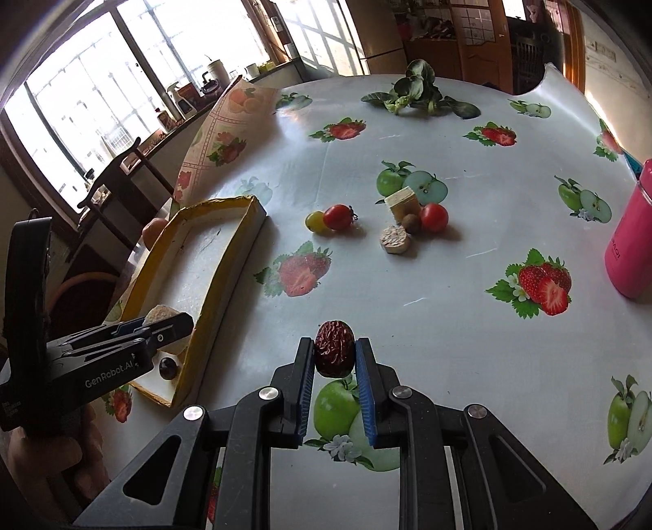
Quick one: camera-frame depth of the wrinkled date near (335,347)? 0.11 m
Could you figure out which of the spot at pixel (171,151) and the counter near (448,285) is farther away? the spot at pixel (171,151)
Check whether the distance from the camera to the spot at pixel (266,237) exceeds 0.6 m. no
